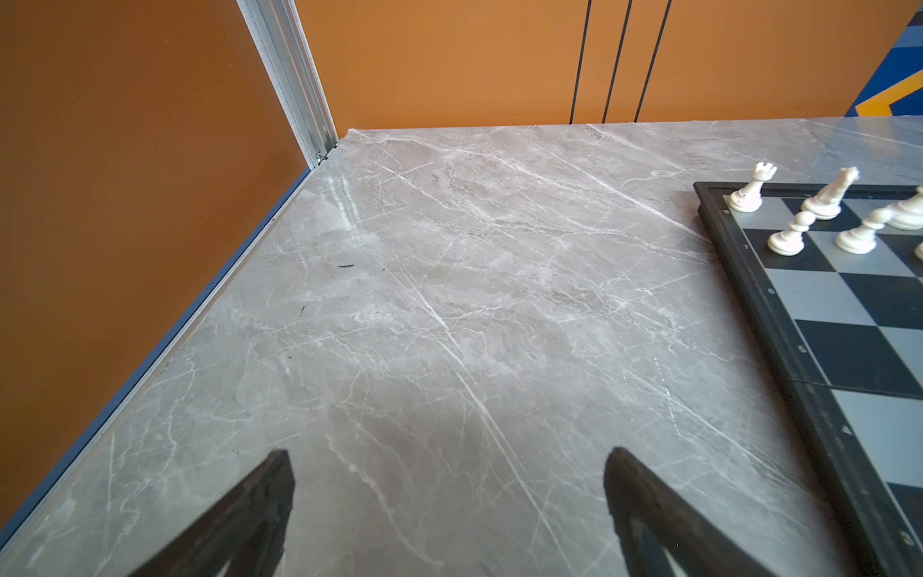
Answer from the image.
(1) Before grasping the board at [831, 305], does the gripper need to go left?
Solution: no
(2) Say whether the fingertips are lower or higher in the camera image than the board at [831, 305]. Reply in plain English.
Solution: The fingertips are lower in the camera image.
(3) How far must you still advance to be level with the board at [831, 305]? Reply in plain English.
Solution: The along-axis distance from the fingertips to the board at [831, 305] works out to 85 mm.
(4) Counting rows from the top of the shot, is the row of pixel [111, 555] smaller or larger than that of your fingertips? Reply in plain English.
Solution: The row number is larger for pixel [111, 555].
